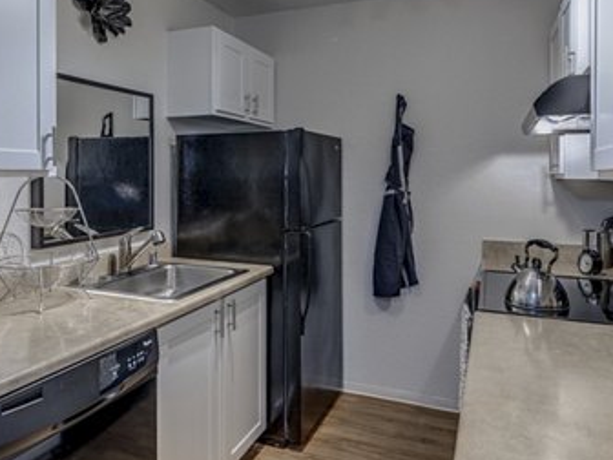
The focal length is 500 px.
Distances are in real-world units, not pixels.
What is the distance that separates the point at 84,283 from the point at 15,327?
1.90 feet

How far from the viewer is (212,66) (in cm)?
263

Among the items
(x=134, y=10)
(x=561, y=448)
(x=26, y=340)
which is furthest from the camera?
(x=134, y=10)

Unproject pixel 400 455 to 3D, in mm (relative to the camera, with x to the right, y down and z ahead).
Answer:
(465, 1121, 2637)

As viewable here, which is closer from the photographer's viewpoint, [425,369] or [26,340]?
[26,340]

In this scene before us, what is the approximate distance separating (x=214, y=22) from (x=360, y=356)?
235 centimetres

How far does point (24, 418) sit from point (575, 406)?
126 cm

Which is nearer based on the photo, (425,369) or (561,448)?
(561,448)

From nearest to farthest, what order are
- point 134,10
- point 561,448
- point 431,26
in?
point 561,448, point 134,10, point 431,26

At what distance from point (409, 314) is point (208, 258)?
1289 mm

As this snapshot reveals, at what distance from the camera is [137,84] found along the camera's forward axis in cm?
249

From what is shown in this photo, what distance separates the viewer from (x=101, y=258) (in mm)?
2290

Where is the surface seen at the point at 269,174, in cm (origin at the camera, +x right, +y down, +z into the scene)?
(-20, -29, 254)

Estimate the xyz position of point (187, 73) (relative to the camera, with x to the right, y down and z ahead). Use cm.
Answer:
(-66, -86, 268)

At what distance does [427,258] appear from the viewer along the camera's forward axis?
3.09m

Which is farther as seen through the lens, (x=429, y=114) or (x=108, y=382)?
(x=429, y=114)

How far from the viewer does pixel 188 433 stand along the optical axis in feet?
6.44

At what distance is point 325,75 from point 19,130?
6.91ft

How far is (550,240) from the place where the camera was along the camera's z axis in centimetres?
285

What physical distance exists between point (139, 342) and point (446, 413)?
2125 mm

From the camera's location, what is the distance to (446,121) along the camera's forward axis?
9.82 feet

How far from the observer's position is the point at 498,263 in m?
2.90

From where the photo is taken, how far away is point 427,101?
3.02 m
